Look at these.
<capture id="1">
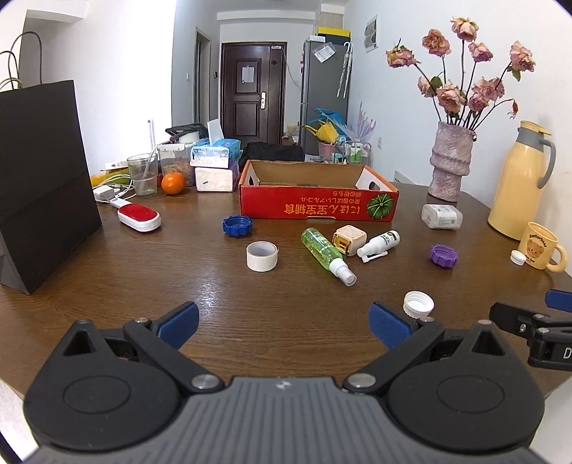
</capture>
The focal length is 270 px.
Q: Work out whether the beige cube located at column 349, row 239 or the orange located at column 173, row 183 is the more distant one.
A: The orange, it's more distant.
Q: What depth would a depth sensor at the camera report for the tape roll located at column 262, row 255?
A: About 0.404 meters.
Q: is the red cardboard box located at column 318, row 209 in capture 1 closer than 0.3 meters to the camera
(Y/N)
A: N.
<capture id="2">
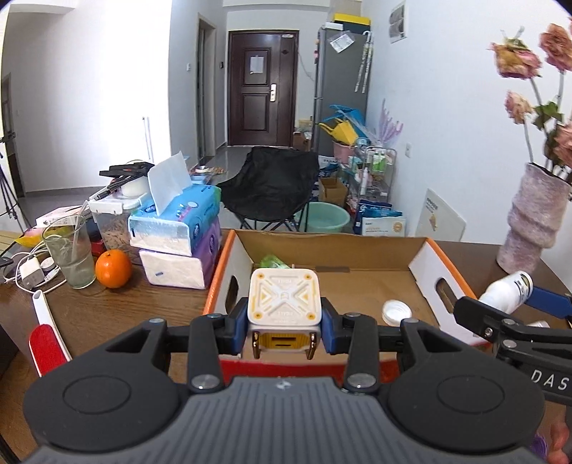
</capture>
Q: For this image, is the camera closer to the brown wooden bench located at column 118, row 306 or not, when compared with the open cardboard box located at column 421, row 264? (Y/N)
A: Y.
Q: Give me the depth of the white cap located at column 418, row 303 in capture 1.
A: Somewhere near 0.307 meters.
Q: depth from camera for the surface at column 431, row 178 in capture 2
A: Roughly 1.317 meters.
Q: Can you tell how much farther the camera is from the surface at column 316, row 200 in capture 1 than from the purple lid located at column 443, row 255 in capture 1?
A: Estimated 0.119 meters.
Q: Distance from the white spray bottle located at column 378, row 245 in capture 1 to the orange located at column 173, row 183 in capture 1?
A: About 0.505 meters.
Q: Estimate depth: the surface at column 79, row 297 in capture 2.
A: The surface at column 79, row 297 in capture 2 sits about 0.336 meters away.
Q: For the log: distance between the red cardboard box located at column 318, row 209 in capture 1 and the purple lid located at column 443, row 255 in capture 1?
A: roughly 0.259 meters
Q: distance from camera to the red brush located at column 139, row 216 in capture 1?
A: Roughly 0.466 meters.
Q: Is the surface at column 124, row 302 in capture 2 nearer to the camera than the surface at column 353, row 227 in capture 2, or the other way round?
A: the surface at column 124, row 302 in capture 2
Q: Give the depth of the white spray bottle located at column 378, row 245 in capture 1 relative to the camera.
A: That's 0.421 meters.
